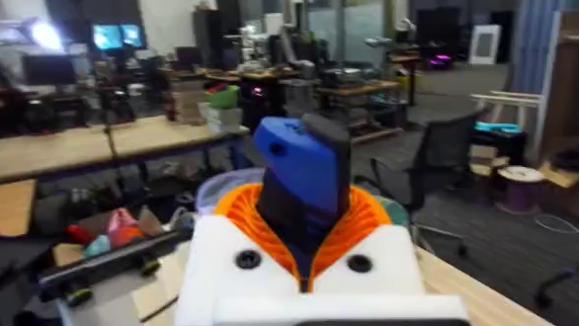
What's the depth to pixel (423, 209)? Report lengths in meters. Around 2.882 m.
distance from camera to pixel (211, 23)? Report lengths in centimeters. Looks like 556.9 cm.
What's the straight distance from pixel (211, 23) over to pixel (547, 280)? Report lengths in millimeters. Straight line: 5248 mm.
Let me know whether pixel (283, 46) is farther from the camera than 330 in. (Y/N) N.
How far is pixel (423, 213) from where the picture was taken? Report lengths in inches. Its depth is about 111.3 in.
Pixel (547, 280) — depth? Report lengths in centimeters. About 204.4 cm from the camera.
